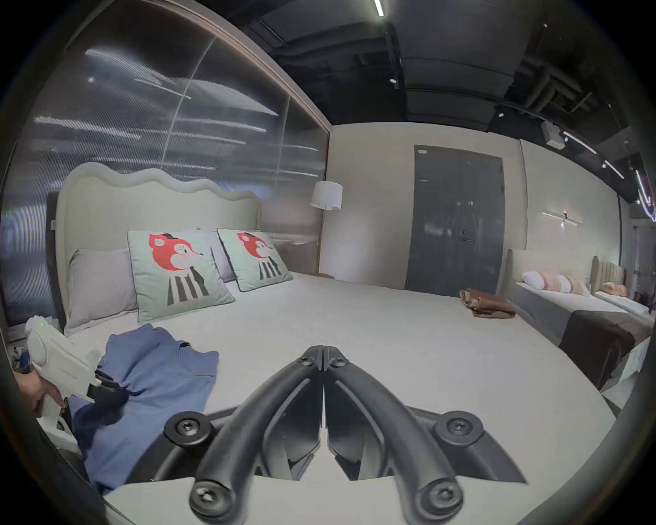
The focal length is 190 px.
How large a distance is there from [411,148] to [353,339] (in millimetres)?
2947

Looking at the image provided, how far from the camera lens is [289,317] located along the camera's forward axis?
27.36 inches

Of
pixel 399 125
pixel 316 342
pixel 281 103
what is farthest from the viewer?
pixel 399 125

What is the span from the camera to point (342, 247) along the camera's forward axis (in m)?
2.98

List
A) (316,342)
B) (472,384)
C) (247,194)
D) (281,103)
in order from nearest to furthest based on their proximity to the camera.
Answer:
(472,384)
(316,342)
(247,194)
(281,103)

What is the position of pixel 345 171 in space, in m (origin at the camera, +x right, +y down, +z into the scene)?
(0.272, -1.456, 2.847)

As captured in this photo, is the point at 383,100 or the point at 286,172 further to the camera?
the point at 383,100

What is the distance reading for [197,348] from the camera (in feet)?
1.34

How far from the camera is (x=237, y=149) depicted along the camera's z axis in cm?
131.9

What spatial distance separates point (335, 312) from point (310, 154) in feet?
7.95

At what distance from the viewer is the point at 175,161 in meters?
0.86

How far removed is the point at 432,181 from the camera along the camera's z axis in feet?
7.80

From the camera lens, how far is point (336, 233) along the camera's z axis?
117.83 inches

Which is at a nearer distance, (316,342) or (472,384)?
(472,384)

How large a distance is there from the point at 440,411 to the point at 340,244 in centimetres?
278.8

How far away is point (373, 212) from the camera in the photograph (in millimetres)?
2753

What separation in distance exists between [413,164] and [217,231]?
8.853ft

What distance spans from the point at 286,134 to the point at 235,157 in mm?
879

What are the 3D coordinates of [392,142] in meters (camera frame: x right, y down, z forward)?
(0.994, -1.867, 2.508)

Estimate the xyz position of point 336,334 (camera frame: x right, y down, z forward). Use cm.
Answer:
(2.8, 22.7, 59.4)

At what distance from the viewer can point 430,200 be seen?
2428mm

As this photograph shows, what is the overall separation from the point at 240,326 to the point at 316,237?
95.24 inches

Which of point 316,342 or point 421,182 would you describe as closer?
point 316,342
